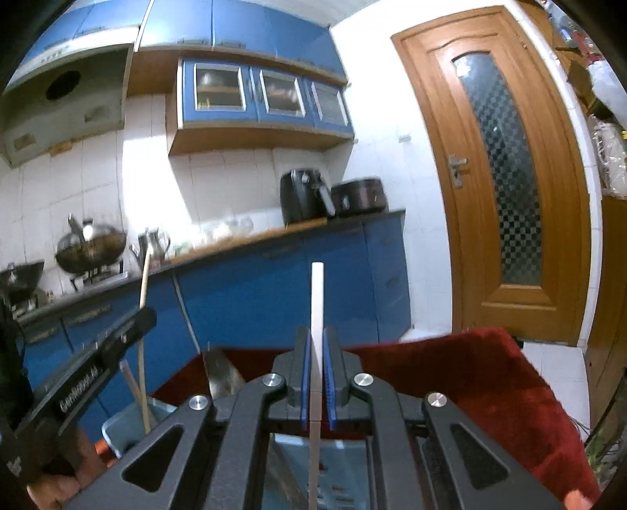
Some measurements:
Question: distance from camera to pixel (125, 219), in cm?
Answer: 83 cm.

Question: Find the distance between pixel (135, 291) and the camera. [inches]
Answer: 20 in.

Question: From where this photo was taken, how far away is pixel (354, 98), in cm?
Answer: 128 cm.

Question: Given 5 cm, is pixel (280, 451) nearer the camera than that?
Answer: No.

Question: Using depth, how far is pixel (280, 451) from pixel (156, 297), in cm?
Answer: 60 cm.

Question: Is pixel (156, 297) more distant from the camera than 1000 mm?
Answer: No.

